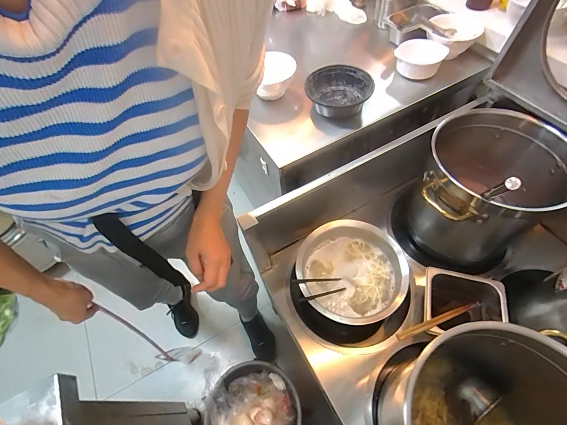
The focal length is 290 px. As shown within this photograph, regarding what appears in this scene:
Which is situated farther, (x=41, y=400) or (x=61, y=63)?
(x=41, y=400)

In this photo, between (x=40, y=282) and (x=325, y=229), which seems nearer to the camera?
(x=40, y=282)

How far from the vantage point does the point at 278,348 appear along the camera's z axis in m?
1.178

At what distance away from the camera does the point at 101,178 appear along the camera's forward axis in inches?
10.55

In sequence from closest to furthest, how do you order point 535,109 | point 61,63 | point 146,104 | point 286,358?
point 61,63
point 146,104
point 535,109
point 286,358

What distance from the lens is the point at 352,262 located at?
2.600 ft

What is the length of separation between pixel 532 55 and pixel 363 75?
407mm

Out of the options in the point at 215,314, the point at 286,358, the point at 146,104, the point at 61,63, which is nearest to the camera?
the point at 61,63

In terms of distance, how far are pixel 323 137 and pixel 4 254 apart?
639 mm

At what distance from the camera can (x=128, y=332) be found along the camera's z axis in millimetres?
1302

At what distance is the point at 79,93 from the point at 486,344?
2.595ft

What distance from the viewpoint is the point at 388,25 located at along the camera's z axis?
92.9cm

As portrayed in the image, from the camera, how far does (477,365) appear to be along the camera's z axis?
647 millimetres

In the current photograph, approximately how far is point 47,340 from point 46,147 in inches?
57.35

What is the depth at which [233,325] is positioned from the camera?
49.96 inches

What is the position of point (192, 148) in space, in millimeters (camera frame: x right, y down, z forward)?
(-93, -66, 299)

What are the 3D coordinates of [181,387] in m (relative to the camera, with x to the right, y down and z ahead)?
(-0.402, 0.691, 1.152)

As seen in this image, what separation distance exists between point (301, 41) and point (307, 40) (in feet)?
0.125

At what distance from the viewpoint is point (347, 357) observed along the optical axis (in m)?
0.745

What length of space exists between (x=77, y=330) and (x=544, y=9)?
1881 mm

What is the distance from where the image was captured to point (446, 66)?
868mm

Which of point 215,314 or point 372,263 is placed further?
point 215,314

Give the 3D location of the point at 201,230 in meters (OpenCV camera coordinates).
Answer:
(-0.137, 0.030, 0.485)
